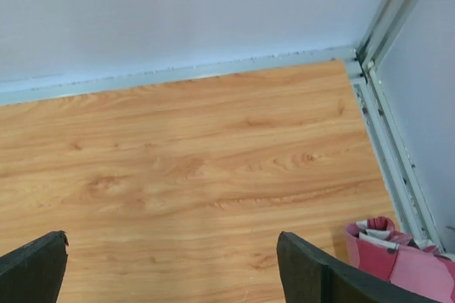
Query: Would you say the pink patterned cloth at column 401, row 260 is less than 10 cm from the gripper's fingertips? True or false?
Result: False.
